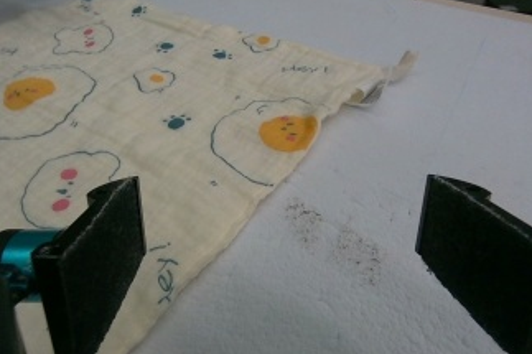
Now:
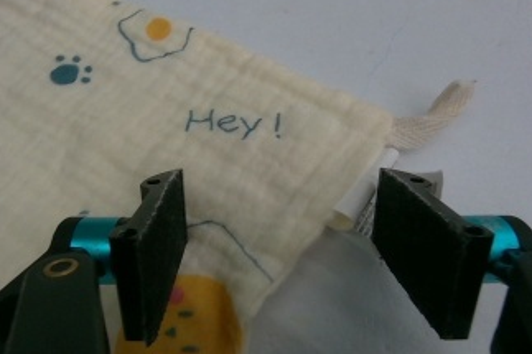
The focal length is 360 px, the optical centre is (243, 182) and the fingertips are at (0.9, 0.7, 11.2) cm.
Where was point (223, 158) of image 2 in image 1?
[301, 78]
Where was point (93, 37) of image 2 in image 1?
[230, 44]
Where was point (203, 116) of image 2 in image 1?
[290, 67]
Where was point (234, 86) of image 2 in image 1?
[303, 59]
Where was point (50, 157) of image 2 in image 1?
[217, 80]
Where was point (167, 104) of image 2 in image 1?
[271, 65]
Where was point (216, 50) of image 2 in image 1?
[292, 47]
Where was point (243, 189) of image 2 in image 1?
[312, 86]
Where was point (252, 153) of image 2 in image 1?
[315, 77]
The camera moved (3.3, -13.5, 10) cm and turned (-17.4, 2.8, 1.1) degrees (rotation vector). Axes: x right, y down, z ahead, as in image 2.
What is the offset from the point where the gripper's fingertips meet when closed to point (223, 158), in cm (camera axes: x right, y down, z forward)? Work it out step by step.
Match in image 1: (301, 78)
Lens distortion: small
Without the rotation = (301, 78) rotated by (17.4, -2.8, -1.1) degrees = (287, -56)
Disparity in y = -56 − 158 = -214 px
Pixels from centre = -56 − 182 = -238 px
Depth = (focal length × move down − pixels from centre × move ahead) / disparity = (360 × (-13.5) − (-238) × 10) / (-214) = (-4860 − (-2380)) / (-214) = -2480 / (-214) = 11.6 cm
Right of the camera = (x − centre x) × depth / focal length = (223 − 243) × 11.6 / 360 = -0.6 cm
Down from the camera = (y − centre y) × depth / focal length = (158 − 182) × 11.6 / 360 = -0.8 cm
From the fingertips = (right, down, depth) − fingertips = (-0.6, -0.8, 11.6) − (0.9, 0.7, 11.2) = (-1.5, -1.5, 0.4) cm
Is that point where the fingertips would close? maybe
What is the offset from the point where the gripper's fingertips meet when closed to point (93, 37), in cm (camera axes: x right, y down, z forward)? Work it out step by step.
Match in image 1: (230, 44)
Lens distortion: small
Without the rotation = (230, 44) rotated by (17.4, -2.8, -1.1) degrees = (204, -103)
Disparity in y = -103 − 37 = -140 px
Pixels from centre = -103 − 182 = -285 px
Depth = (focal length × move down − pixels from centre × move ahead) / disparity = (360 × (-13.5) − (-285) × 10) / (-140) = (-4860 − (-2850)) / (-140) = -2010 / (-140) = 14.4 cm
Right of the camera = (x − centre x) × depth / focal length = (93 − 243) × 14.4 / 360 = -6.0 cm
Down from the camera = (y − centre y) × depth / focal length = (37 − 182) × 14.4 / 360 = -5.8 cm
From the fingertips = (right, down, depth) − fingertips = (-6.0, -5.8, 14.4) − (0.9, 0.7, 11.2) = (-6.9, -6.5, 3.2) cm
Is that point where the fingertips would close? no
